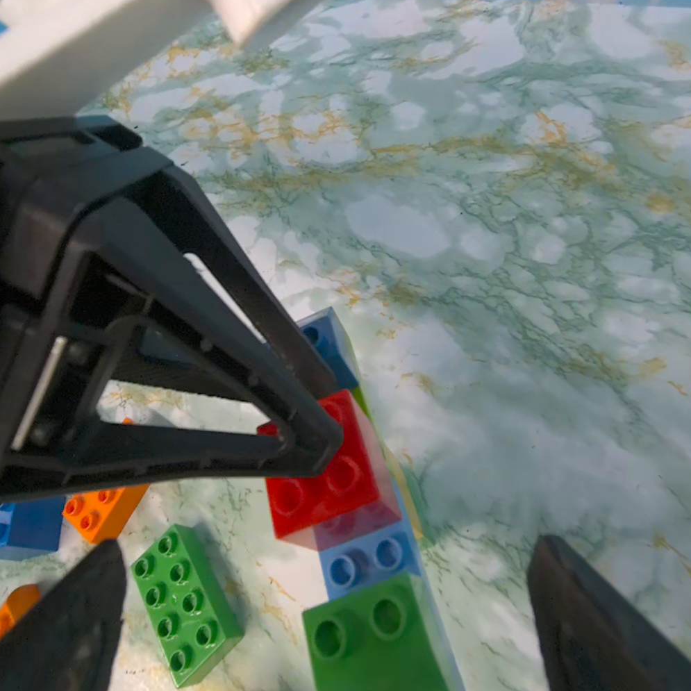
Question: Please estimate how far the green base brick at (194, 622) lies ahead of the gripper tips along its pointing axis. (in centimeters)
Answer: 7.7 centimeters more.

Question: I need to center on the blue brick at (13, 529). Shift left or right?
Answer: Looks like left.

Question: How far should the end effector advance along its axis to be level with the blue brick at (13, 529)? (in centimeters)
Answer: Approx. 12.2 centimeters.

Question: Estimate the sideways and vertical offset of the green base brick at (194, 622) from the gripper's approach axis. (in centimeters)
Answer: Go 6.1 centimeters to the left and 14.9 centimeters down.

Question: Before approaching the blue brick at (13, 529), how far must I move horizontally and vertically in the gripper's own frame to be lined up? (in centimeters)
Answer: To line the gripper up with the blue brick at (13, 529) in its own frame, it should move 17.7 centimeters to the left and 14.4 centimeters down.

